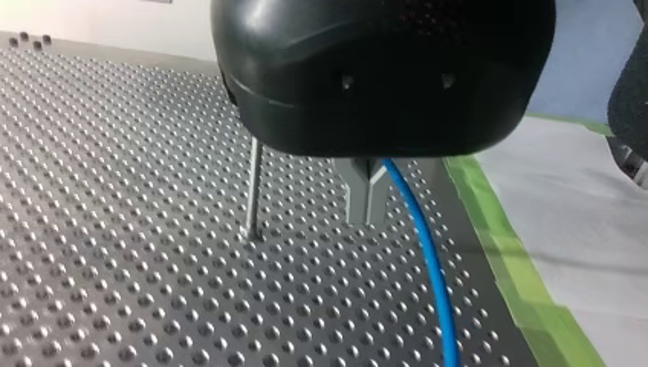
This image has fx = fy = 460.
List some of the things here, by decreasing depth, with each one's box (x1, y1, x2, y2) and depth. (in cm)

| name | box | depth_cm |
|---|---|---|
| green tape | [526, 113, 614, 136] | 75.3 |
| white paper sheet | [477, 118, 648, 367] | 48.7 |
| thin metal rod | [245, 138, 263, 240] | 36.2 |
| green tape | [445, 156, 604, 367] | 33.3 |

